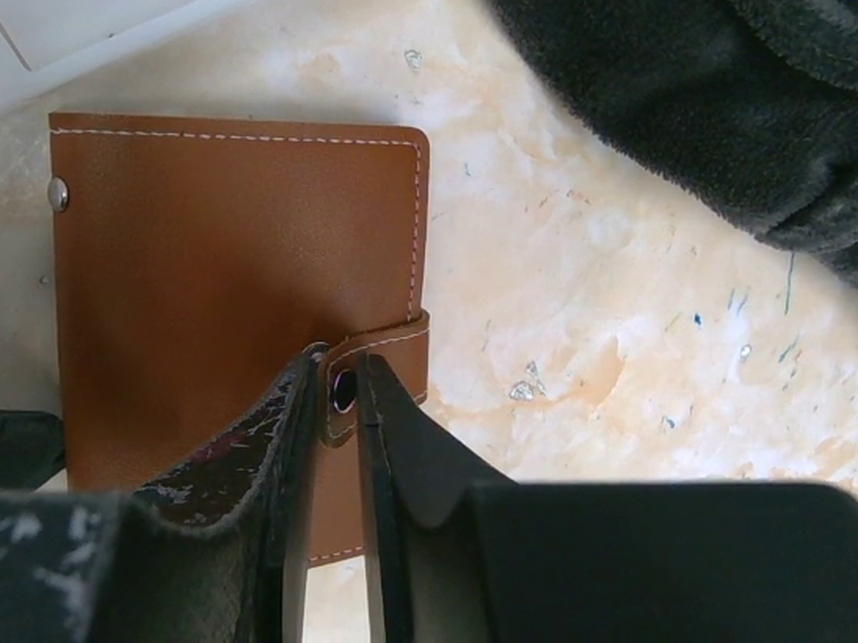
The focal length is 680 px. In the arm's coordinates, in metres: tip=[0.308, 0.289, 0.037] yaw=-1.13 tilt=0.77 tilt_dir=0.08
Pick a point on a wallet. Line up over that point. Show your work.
Wallet: pixel (242, 223)
Going straight down, the gripper lands at: (336, 362)
Gap right in the image ≈ -0.020 m
Gap up in the image ≈ 0.030 m
Image right, in the arm's axes = (cos(yaw), sin(yaw)) = (cos(-1.13), sin(-1.13)) = (0.427, -0.904)
Image up, in the arm's axes = (-sin(yaw), cos(yaw)) = (0.904, 0.427)
Move = gap right * image right + gap up * image up = -0.020 * (0.427, -0.904) + 0.030 * (0.904, 0.427) = (0.019, 0.031) m
New position = tip + move = (0.308, 0.289) + (0.019, 0.031) = (0.327, 0.320) m
Length of the move = sqrt(0.019^2 + 0.031^2) = 0.036 m
Already lined up (within 0.02 m)? 0.036 >= 0.02, so no
